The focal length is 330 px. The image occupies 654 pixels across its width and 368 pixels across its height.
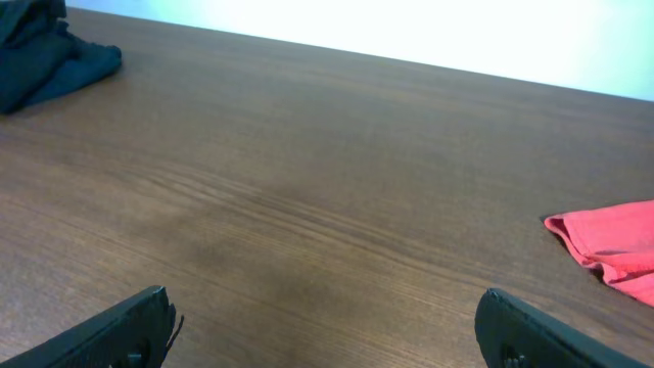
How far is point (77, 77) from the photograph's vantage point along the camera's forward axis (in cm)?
46.5

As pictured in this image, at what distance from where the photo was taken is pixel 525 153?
38.9 centimetres

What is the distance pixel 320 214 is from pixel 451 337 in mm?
146

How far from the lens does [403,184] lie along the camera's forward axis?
34.3 centimetres

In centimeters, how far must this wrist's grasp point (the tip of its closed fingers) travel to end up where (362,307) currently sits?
16.2

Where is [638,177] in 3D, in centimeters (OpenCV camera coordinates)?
(34.7, -0.6, 36.3)

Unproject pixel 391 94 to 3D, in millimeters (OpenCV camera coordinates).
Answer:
(99, -130, 486)

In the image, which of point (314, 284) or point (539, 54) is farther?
point (539, 54)

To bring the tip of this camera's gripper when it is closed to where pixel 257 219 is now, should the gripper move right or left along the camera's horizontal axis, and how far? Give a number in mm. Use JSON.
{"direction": "left", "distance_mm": 61}

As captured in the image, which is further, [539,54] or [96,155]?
[539,54]

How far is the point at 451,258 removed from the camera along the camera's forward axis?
0.278 m

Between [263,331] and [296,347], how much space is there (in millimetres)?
26

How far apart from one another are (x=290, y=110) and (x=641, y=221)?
390 millimetres

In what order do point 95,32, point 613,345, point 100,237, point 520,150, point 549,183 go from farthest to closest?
1. point 95,32
2. point 520,150
3. point 549,183
4. point 100,237
5. point 613,345

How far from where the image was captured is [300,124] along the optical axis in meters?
0.422

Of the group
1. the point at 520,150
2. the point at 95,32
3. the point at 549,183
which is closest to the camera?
the point at 549,183

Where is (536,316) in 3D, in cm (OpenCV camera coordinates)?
(4.7, 3.0, 7.3)

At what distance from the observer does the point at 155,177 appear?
13.44 inches

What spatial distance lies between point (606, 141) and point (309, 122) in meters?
0.376

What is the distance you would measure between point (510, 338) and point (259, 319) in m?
0.190

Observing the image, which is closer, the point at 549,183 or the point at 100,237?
the point at 100,237

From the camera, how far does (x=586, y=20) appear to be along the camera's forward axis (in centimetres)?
46.1

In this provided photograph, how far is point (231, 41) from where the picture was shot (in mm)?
628

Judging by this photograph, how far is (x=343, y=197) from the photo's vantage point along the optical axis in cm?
32.7

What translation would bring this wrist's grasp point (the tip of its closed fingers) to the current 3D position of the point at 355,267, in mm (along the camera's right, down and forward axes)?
(25, 33, 175)

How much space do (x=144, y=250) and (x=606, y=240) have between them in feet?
1.311

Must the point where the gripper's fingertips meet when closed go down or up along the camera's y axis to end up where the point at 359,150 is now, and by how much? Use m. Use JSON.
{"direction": "up", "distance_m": 0.072}
